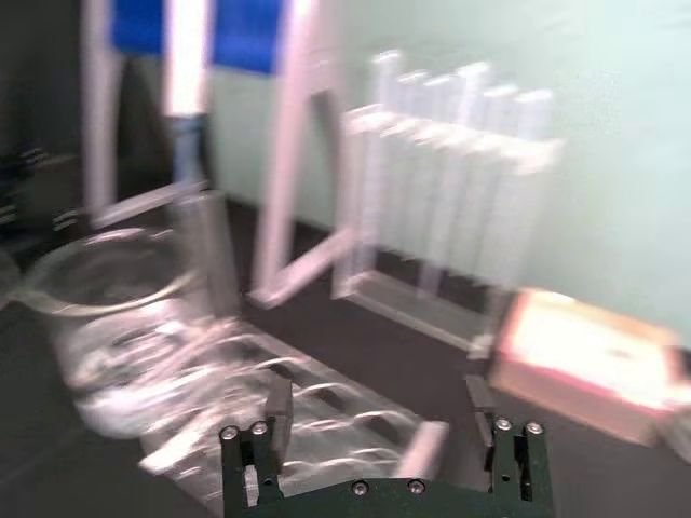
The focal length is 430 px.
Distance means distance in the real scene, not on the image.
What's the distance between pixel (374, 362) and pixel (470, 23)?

Approx. 21.3 inches.

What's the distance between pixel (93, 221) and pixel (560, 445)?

Approx. 22.3 inches.

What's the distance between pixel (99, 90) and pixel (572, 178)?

Approx. 26.1 inches.

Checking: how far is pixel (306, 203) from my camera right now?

Approx. 39.3 inches.

